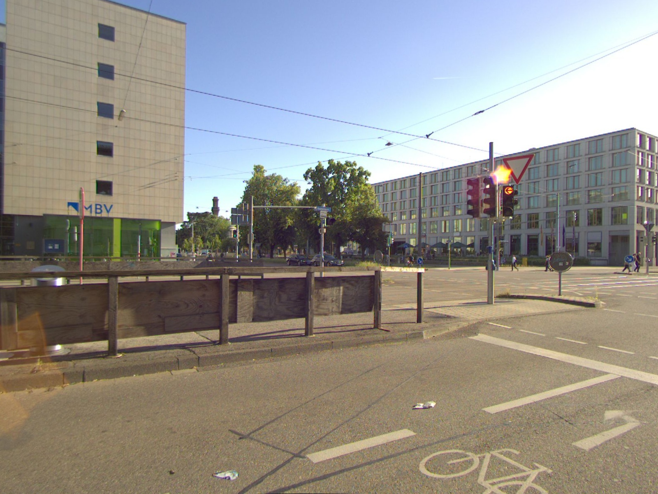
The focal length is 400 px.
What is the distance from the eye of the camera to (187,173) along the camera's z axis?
121ft

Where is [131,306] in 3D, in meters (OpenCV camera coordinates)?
(-2.54, 0.74, 5.07)

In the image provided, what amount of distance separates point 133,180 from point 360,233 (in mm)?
33677

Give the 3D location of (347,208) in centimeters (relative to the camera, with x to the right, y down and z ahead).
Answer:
(270, -550, 6111)

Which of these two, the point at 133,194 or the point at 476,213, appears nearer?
the point at 476,213

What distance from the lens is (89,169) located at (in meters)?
34.1

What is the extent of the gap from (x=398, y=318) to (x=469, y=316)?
1.98m

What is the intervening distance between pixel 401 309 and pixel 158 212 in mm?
33041

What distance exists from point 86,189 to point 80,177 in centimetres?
109

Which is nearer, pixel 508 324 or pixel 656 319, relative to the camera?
pixel 508 324

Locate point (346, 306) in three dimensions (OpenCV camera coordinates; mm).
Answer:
(302, 993, 7017)

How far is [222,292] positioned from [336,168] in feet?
204

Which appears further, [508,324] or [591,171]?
[591,171]

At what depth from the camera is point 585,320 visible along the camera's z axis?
30.0ft

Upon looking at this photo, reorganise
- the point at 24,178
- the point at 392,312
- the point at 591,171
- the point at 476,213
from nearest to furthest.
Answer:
the point at 392,312 → the point at 476,213 → the point at 24,178 → the point at 591,171

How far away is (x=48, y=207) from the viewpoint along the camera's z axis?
32.4 m

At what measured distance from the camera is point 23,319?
4402 millimetres

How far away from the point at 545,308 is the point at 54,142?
37.4 m

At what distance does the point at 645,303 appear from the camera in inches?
490

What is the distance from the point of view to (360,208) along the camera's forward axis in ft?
195

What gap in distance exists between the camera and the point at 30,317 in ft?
14.6

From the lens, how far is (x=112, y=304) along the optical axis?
4.90 m

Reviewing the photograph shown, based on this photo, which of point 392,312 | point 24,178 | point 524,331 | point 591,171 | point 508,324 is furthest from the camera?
point 591,171
